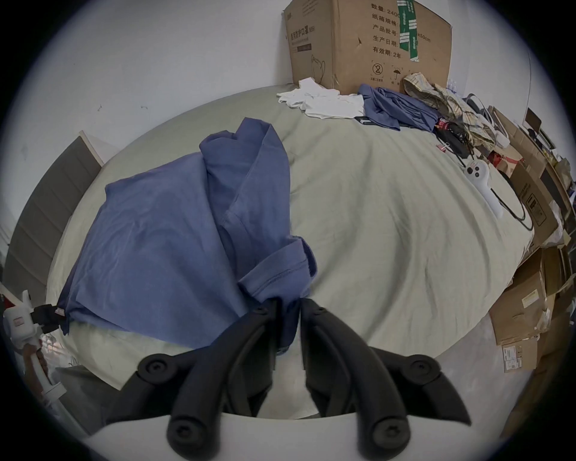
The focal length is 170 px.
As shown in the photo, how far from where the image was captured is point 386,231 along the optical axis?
0.176m

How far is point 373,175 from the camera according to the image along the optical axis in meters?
0.228

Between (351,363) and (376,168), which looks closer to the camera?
(351,363)

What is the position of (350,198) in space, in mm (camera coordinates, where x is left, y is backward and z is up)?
(-81, -208, 42)

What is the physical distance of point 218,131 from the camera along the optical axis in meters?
0.385

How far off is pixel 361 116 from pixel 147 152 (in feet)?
2.310

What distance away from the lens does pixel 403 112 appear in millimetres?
310

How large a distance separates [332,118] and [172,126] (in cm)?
70.0

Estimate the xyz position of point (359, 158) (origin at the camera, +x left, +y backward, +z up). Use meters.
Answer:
(-0.121, -0.254, 0.122)

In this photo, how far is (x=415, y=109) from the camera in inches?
13.09

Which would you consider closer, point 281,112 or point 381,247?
point 381,247

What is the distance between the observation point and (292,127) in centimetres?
33.4

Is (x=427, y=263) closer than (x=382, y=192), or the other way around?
(x=427, y=263)

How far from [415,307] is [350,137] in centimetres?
31.4

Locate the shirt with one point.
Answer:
[156, 242]

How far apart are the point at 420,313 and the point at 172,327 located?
25.6 cm

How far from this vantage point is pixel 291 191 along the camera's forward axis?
0.733 ft

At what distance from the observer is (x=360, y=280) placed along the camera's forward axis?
0.152m
